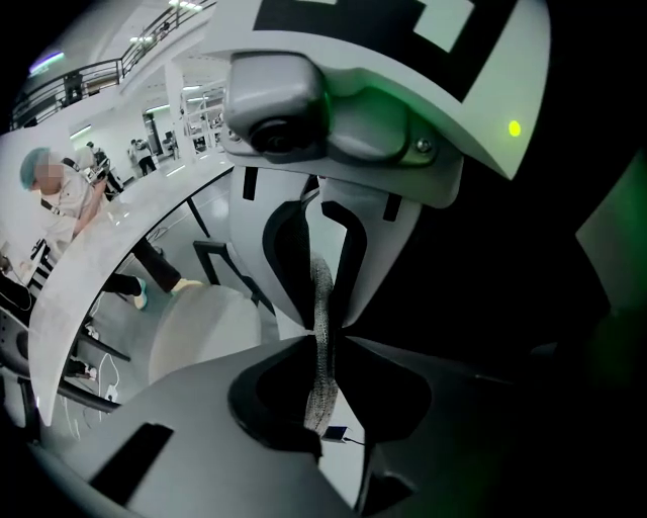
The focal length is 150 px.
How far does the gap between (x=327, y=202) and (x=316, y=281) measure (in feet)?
0.17

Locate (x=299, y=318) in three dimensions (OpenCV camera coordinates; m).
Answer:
(-0.020, 0.046, 0.115)

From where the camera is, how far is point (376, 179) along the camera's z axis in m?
0.07

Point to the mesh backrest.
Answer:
(320, 390)

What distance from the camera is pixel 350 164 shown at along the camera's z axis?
6.2 cm

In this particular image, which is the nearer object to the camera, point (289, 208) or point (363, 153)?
point (363, 153)

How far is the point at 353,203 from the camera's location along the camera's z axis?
75mm

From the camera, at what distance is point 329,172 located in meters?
0.07

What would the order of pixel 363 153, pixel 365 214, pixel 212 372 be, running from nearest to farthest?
pixel 212 372
pixel 363 153
pixel 365 214

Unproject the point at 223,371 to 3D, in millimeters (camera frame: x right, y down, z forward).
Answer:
(-31, 35, 36)

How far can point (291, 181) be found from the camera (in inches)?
2.86

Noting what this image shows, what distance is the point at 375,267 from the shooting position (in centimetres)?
9.3

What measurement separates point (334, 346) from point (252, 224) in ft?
0.29

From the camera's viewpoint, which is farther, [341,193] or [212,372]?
[341,193]

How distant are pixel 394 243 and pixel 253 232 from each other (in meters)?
0.09

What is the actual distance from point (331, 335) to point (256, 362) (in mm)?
53

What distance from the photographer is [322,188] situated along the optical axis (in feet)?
0.24

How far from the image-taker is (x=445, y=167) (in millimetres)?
55
